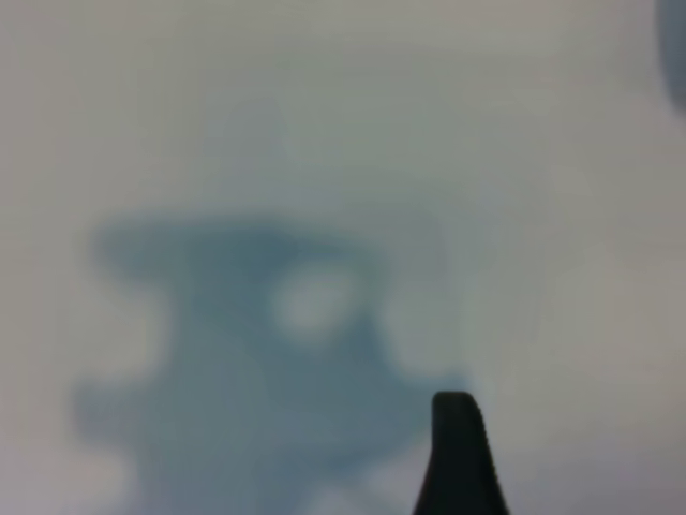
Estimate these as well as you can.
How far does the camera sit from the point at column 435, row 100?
approx. 30.9 centimeters
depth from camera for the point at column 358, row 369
approx. 27.5 centimeters
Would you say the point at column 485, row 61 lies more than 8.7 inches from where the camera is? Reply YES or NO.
YES
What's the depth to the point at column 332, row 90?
approx. 31.0 centimeters
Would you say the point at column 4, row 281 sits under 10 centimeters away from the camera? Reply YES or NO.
NO
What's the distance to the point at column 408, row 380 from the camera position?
approx. 27.6 centimeters
